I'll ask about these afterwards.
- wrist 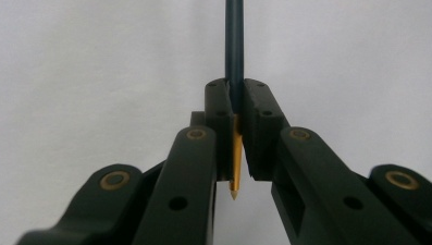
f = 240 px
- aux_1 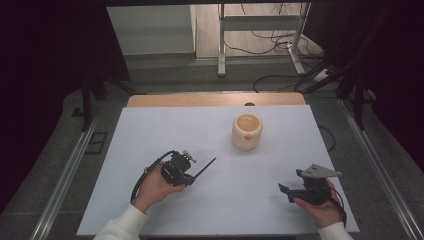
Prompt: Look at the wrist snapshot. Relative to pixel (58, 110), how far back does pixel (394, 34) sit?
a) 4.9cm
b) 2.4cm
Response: b

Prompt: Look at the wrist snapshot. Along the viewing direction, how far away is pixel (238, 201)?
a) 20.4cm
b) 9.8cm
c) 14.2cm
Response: c

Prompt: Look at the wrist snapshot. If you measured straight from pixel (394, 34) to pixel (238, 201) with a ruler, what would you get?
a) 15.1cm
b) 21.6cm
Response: a

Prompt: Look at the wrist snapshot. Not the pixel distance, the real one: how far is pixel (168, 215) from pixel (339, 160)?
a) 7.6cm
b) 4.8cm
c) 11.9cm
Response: b

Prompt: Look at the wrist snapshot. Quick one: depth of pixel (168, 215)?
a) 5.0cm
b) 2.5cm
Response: a

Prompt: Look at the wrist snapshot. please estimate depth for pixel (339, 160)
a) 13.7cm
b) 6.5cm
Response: b

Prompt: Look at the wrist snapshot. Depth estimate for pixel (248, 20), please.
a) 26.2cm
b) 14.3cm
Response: b

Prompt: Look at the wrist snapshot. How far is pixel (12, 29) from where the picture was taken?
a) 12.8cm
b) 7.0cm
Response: a

